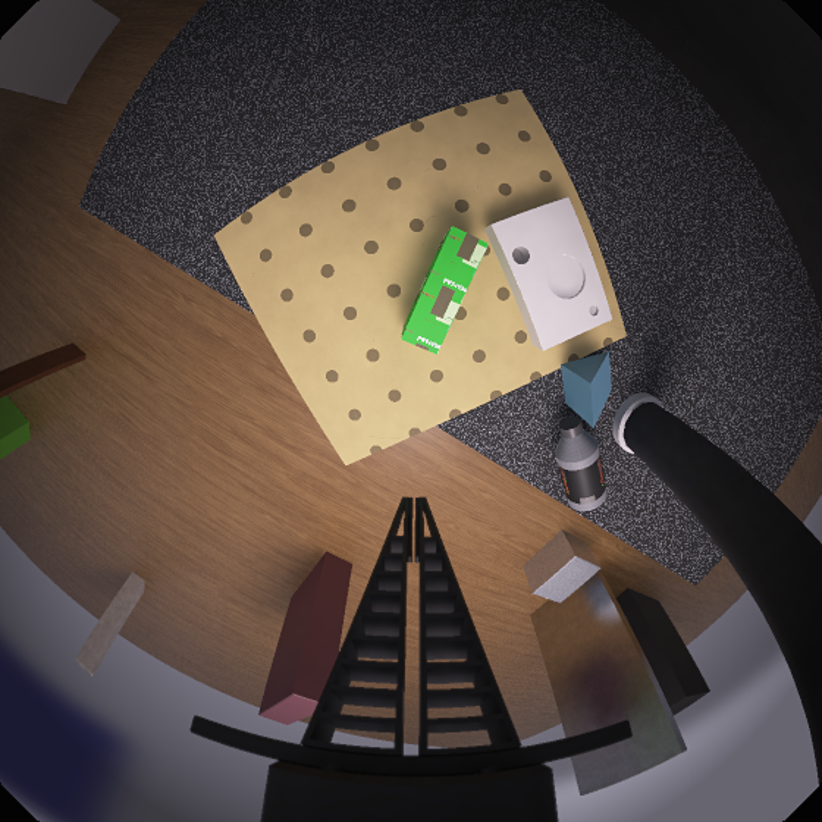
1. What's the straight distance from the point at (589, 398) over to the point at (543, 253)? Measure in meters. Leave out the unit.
0.165
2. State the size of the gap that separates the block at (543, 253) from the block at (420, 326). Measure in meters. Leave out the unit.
0.020
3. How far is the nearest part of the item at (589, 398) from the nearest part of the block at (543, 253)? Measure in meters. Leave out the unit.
0.038
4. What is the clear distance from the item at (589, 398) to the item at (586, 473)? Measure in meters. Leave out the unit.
0.011
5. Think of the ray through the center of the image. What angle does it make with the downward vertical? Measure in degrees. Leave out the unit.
22
